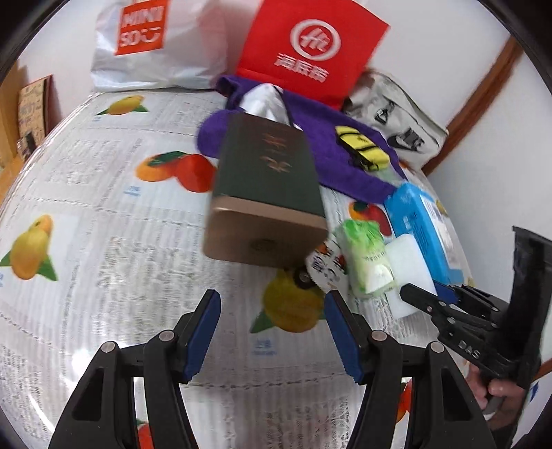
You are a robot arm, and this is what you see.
Q: Estimate depth: point (271, 274). Report lengths in centimetres.
A: 17.2 cm
Q: How much distance separates the camera from point (420, 100)? Report lengths in centimetres.
A: 43.2 cm
Q: does point (368, 194) sit closer to the lens than point (409, 335) does
Yes or no?
A: No
Q: Compare point (193, 254) with point (433, 259): which one is closer to the camera?
A: Point (193, 254)
Q: Give me the direct distance from point (433, 259) to point (368, 194). Report lengths in centimetres.
A: 12.4 cm
Q: Give an estimate of the distance between point (420, 100) and point (148, 182). Report lengths in centimetres.
A: 74.1 cm
